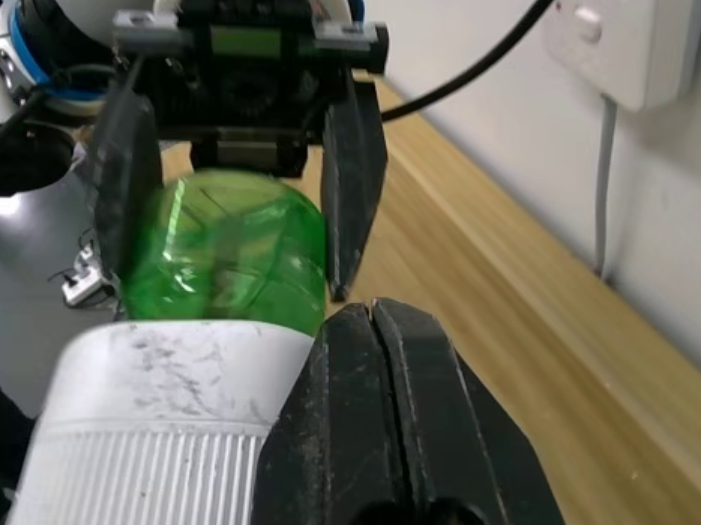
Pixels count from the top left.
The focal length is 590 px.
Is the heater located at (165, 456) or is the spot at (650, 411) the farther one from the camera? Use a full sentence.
Comparing the heater located at (165, 456) with the spot at (650, 411), the object at greater depth is the spot at (650, 411).
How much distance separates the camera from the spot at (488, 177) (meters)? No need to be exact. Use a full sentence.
Along the camera's viewing axis, the spot at (488, 177) is 0.55 meters out.
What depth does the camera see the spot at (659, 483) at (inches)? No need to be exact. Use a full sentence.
From the viewpoint of this photo, the spot at (659, 483) is 14 inches away.
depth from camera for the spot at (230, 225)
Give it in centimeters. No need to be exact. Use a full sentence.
From the viewpoint of this photo, the spot at (230, 225) is 13 centimeters away.
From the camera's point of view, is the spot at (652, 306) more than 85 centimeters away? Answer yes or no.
no
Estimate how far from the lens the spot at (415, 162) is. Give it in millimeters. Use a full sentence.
In this image, the depth of the spot at (415, 162) is roughly 593 millimeters.
